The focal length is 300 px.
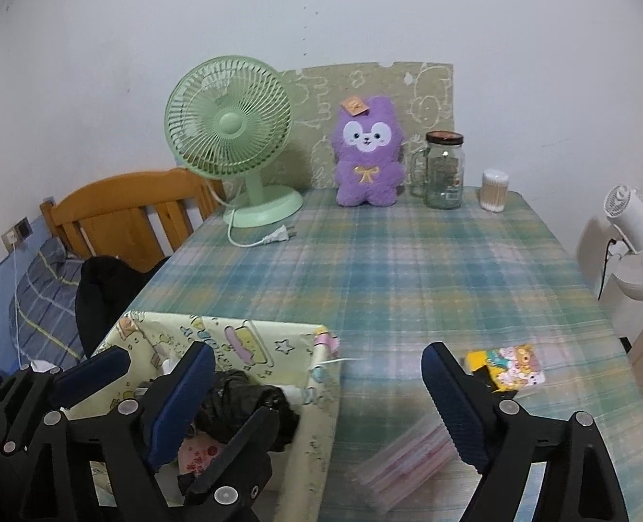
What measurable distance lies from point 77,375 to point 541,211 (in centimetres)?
85.5

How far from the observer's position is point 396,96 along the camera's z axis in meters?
0.527

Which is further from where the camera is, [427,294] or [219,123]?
[219,123]

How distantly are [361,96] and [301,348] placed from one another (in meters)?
0.532

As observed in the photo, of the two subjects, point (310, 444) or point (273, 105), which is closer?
point (310, 444)

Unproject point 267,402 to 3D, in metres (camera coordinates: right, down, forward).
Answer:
(-0.030, 0.079, 0.149)

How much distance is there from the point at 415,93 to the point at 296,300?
1.562ft

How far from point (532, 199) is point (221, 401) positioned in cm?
75.4

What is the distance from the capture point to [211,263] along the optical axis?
47.1 centimetres

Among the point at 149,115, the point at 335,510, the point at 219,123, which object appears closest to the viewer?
the point at 335,510

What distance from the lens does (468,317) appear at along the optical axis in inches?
12.13

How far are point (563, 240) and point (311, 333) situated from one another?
79.8cm

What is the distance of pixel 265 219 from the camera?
56.3cm

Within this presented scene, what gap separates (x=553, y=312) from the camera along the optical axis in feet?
0.930

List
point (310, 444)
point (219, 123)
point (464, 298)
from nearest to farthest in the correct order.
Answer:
point (310, 444), point (464, 298), point (219, 123)

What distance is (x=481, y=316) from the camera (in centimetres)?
30.5

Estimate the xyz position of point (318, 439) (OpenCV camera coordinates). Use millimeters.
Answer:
(-2, 101, 146)

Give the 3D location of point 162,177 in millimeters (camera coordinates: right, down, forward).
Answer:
(-422, -226, 686)

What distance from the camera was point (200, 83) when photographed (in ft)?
1.224

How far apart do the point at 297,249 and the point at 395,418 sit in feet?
1.011

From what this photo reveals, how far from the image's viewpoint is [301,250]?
46.7 cm

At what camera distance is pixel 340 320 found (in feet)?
1.098

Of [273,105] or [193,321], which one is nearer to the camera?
[193,321]
